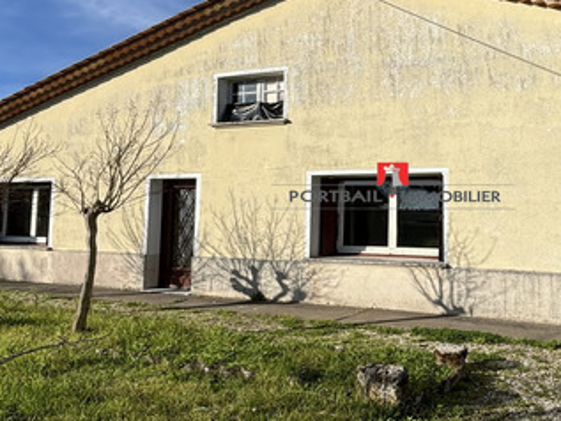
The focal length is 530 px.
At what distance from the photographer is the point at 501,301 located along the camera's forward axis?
288 inches

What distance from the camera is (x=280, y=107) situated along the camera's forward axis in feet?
33.1

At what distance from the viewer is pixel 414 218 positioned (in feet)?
27.9

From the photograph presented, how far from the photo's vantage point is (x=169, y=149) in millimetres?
11100

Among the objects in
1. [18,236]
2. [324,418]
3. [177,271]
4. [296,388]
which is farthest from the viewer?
[18,236]

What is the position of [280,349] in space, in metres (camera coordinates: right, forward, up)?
(0.05, 5.76, -1.44)

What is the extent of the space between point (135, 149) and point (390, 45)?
5.73 meters

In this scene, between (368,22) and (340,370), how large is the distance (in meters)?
6.16

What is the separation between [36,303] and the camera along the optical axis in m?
9.36

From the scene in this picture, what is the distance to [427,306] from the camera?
26.0 feet

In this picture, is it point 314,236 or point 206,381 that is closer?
point 206,381

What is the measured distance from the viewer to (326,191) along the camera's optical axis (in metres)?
9.39

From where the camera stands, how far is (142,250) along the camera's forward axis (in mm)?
11264

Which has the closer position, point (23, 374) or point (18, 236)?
point (23, 374)

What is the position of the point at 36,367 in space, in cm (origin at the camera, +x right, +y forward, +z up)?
(-206, 532, -136)

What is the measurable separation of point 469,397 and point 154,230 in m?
8.17

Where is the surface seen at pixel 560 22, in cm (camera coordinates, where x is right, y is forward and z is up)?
(400, 687, 272)

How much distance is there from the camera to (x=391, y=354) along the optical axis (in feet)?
17.5

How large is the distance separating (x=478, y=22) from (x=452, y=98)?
1.24m

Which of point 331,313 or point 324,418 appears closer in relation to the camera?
point 324,418

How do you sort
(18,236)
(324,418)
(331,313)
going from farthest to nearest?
(18,236) > (331,313) > (324,418)

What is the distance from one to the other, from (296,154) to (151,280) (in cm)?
401

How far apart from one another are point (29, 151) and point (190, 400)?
9.52m
